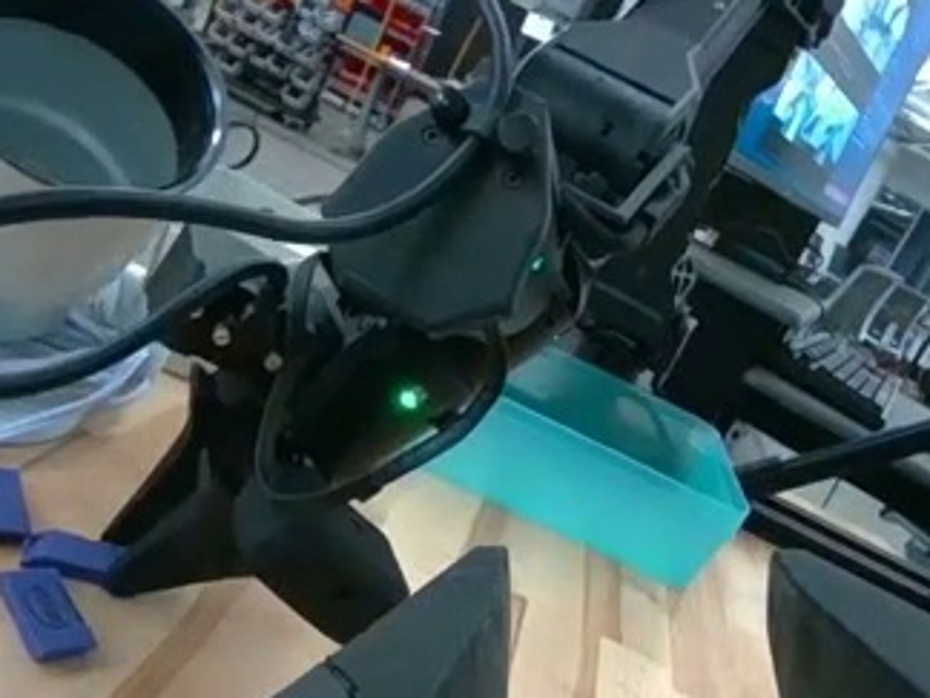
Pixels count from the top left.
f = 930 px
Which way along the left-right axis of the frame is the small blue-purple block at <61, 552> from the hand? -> left
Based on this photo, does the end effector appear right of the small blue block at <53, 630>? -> Yes
